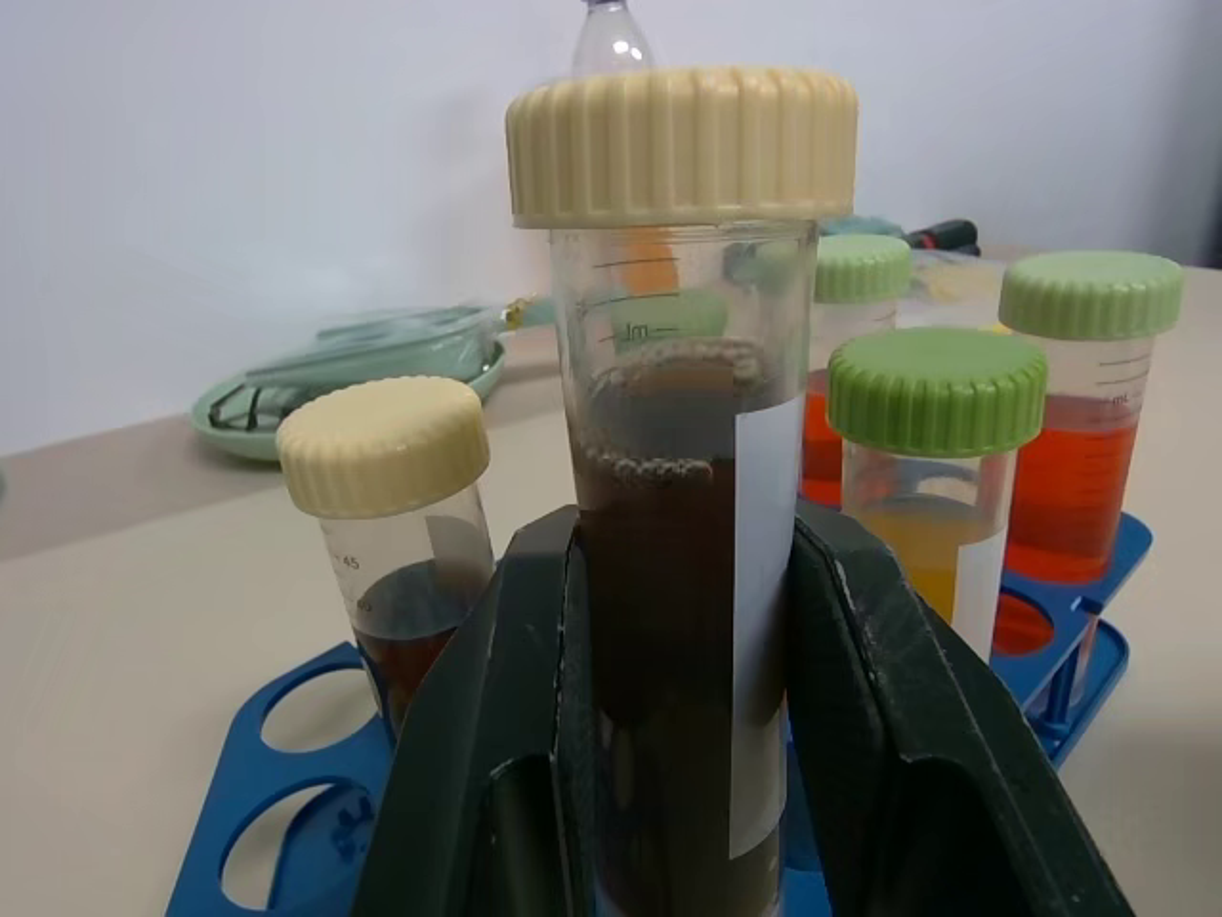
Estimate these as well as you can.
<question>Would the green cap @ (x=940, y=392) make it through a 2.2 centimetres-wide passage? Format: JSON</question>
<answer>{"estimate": false}</answer>
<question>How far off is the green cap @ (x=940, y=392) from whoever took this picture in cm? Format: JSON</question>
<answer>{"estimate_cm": 11.7}</answer>
